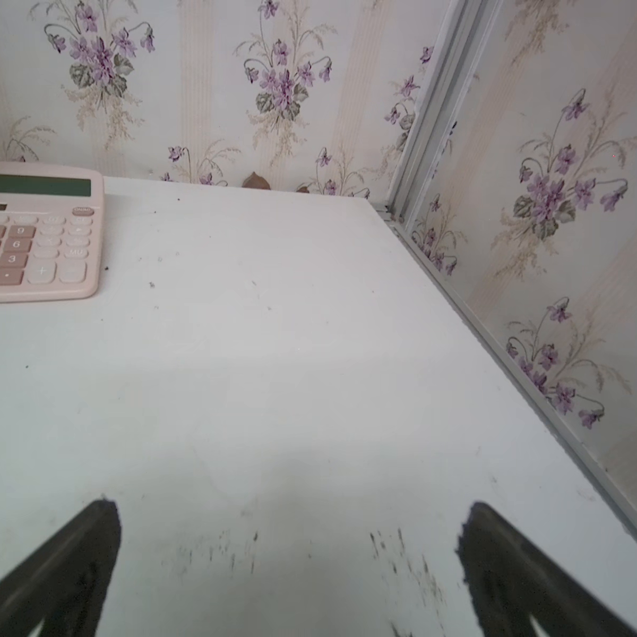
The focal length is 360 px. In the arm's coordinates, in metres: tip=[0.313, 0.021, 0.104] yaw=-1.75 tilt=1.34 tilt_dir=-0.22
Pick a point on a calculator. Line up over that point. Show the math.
Calculator: at (14, 246)
Going straight down, the gripper lands at: (247, 622)
Gap right in the picture ≈ -0.209 m
Gap up in the picture ≈ 0.214 m
Picture right, in the arm's axes = (cos(yaw), sin(yaw)) = (cos(-1.75), sin(-1.75)) = (-0.178, -0.984)
Picture up, in the arm's axes = (-sin(yaw), cos(yaw)) = (0.984, -0.178)
Move = gap right × picture right + gap up × picture up = -0.209 × (-0.178, -0.984) + 0.214 × (0.984, -0.178) = (0.248, 0.168) m
New position = tip + move = (0.313, 0.021) + (0.248, 0.168) = (0.561, 0.189) m
Length of the move = √(0.248² + 0.168²) = 0.300 m
Lined up before moving (within 0.02 m)? 0.300 ≥ 0.02, so no
